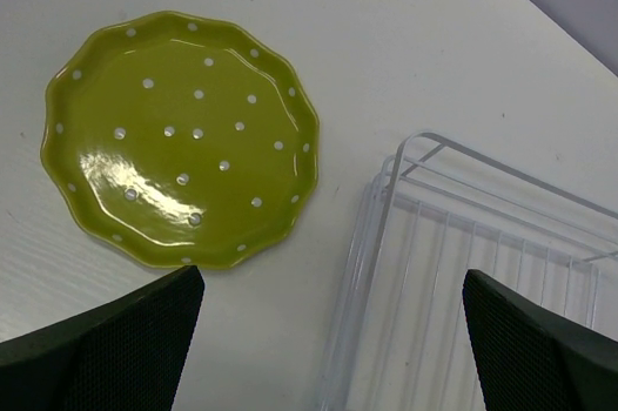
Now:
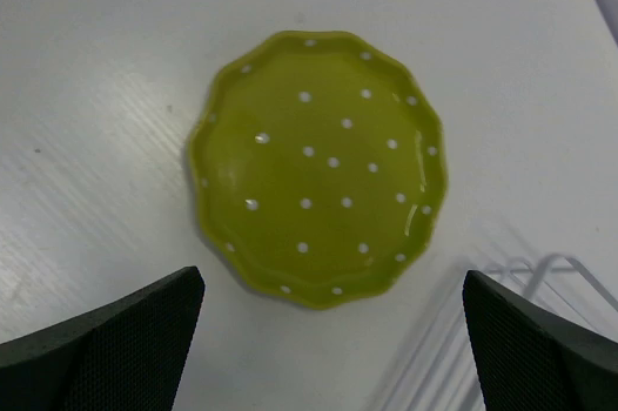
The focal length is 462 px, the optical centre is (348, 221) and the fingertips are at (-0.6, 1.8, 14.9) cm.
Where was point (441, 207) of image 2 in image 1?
[318, 140]
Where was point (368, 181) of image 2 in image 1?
[239, 140]
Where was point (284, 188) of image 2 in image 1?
[157, 171]
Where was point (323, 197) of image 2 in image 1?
[200, 168]
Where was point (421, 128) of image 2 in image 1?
[273, 75]
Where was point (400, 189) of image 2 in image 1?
[275, 137]
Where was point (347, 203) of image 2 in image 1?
[225, 166]
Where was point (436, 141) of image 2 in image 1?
[292, 82]
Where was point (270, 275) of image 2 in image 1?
[169, 251]
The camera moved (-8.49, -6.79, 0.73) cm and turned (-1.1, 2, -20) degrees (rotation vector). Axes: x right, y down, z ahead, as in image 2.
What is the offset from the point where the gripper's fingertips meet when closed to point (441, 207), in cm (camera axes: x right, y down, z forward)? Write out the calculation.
In image 1: (318, 140)
Lens distortion: small
Corrected for the turn = (318, 140) rotated by (1.1, -2, 20) degrees = (333, 123)
Parallax in x = 333 - 441 = -108 px
Pixels from centre = 333 - 348 = -15 px
Depth = (focal length * move right - pixels from centre * move ahead) / parallax = (462 * (-8.49) - (-15) * 0.73) / (-108) = (-3922.38 - (-10.95)) / (-108) = -3911.43 / (-108) = 36.2 cm
Right of the camera = (x - centre x) * depth / focal length = (441 - 348) * 36.2 / 462 = 7.3 cm
Down from the camera = (y - centre y) * depth / focal length = (207 - 221) * 36.2 / 462 = -1.1 cm
Offset = (right, down, depth) - fingertips = (7.3, -1.1, 36.2) - (-0.6, 1.8, 14.9) = (7.9, -2.9, 21.3) cm
If I closed now, would that point be between the fingertips? no
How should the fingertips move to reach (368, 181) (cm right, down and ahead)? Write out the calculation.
In image 1: (239, 140)
Lens distortion: small
Corrected for the turn = (239, 140) rotated by (1.1, -2, 20) degrees = (258, 95)
Parallax in x = 258 - 368 = -110 px
Pixels from centre = 258 - 348 = -90 px
Depth = (focal length * move right - pixels from centre * move ahead) / parallax = (462 * (-8.49) - (-90) * 0.73) / (-110) = (-3922.38 - (-65.7)) / (-110) = -3856.68 / (-110) = 35.1 cm
Right of the camera = (x - centre x) * depth / focal length = (368 - 348) * 35.1 / 462 = 1.5 cm
Down from the camera = (y - centre y) * depth / focal length = (181 - 221) * 35.1 / 462 = -3.0 cm
Offset = (right, down, depth) - fingertips = (1.5, -3.0, 35.1) - (-0.6, 1.8, 14.9) = (2.1, -4.8, 20.2) cm
If I closed now, would that point be between the fingertips? no
